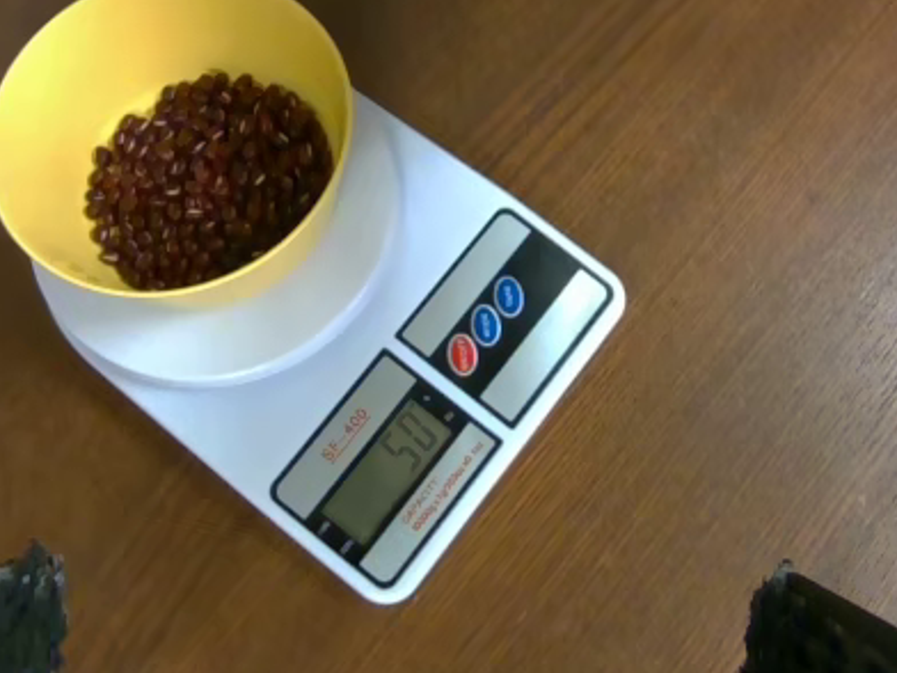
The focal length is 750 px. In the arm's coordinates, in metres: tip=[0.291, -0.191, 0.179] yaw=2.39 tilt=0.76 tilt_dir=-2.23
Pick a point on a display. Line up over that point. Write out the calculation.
Display: at (394, 465)
Where the gripper would land: (456, 587)
Error right in the image ≈ -0.021 m
Error up in the image ≈ 0.042 m
Image right, in the arm's axes = (cos(yaw), sin(yaw)) = (cos(2.39), sin(2.39)) = (-0.731, 0.683)
Image up, in the arm's axes = (-sin(yaw), cos(yaw)) = (-0.683, -0.731)
Move = error right · image right + error up · image up = -0.021 · (-0.731, 0.683) + 0.042 · (-0.683, -0.731) = (-0.013, -0.045) m
Goal = tip + move = (0.291, -0.191) + (-0.013, -0.045) = (0.278, -0.236) m
Distance to move = √((-0.013)² + (-0.045)²) = 0.047 m
Lined up to begin with (within 0.02 m)? 0.047 ≥ 0.02, so no
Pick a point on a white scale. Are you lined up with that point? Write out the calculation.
White scale: at (358, 390)
Where the gripper would land: (456, 587)
Error right in the image ≈ -0.035 m
Error up in the image ≈ 0.068 m
Image right, in the arm's axes = (cos(yaw), sin(yaw)) = (cos(2.39), sin(2.39)) = (-0.731, 0.683)
Image up, in the arm's axes = (-sin(yaw), cos(yaw)) = (-0.683, -0.731)
Move = error right · image right + error up · image up = -0.035 · (-0.731, 0.683) + 0.068 · (-0.683, -0.731) = (-0.021, -0.074) m
Goal = tip + move = (0.291, -0.191) + (-0.021, -0.074) = (0.270, -0.265) m
Distance to move = √((-0.021)² + (-0.074)²) = 0.077 m
Lined up (within 0.02 m)? 0.077 ≥ 0.02, so no
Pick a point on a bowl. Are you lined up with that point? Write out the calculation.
Bowl: at (165, 26)
Where the gripper would land: (456, 587)
Error right in the image ≈ -0.102 m
Error up in the image ≈ 0.192 m
Image right, in the arm's axes = (cos(yaw), sin(yaw)) = (cos(2.39), sin(2.39)) = (-0.731, 0.683)
Image up, in the arm's axes = (-sin(yaw), cos(yaw)) = (-0.683, -0.731)
Move = error right · image right + error up · image up = -0.102 · (-0.731, 0.683) + 0.192 · (-0.683, -0.731) = (-0.057, -0.210) m
Goal = tip + move = (0.291, -0.191) + (-0.057, -0.210) = (0.234, -0.401) m
Distance to move = √((-0.057)² + (-0.210)²) = 0.218 m
Lined up (within 0.02 m)? 0.218 ≥ 0.02, so no
